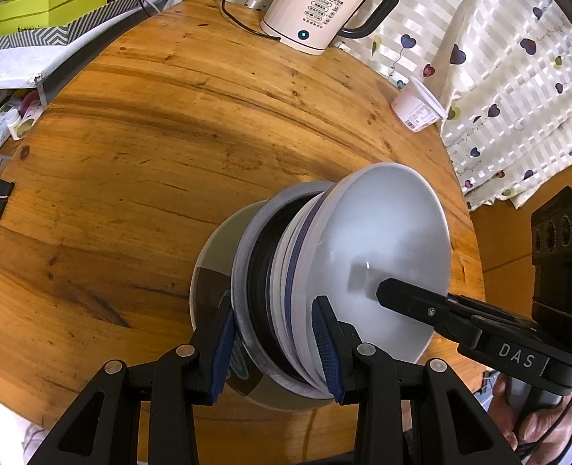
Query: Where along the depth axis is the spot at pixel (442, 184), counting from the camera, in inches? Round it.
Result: 17 inches
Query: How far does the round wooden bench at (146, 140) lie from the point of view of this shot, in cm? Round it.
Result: 18 centimetres
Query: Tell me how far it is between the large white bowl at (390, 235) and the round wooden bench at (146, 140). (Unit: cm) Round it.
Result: 21 centimetres
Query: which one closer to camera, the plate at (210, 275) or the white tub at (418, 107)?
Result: The plate
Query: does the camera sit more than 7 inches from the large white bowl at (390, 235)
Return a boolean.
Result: False
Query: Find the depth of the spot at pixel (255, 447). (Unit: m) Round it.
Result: 0.13 metres
